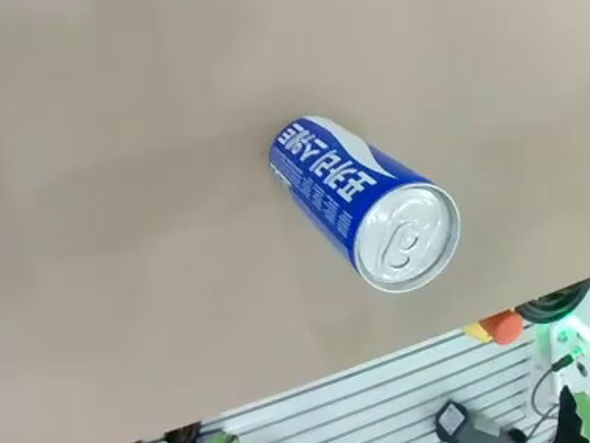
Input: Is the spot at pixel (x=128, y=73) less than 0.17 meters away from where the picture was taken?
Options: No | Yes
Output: No
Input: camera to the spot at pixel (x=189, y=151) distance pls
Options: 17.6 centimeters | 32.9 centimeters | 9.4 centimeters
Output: 32.9 centimeters
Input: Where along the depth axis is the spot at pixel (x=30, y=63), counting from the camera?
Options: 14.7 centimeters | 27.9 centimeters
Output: 27.9 centimeters
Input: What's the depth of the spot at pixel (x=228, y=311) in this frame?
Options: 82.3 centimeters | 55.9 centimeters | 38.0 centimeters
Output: 38.0 centimeters
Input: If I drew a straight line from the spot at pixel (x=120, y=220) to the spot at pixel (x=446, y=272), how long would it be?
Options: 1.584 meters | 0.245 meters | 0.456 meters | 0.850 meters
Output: 0.245 meters
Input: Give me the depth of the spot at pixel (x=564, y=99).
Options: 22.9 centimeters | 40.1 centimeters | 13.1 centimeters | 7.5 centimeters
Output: 40.1 centimeters
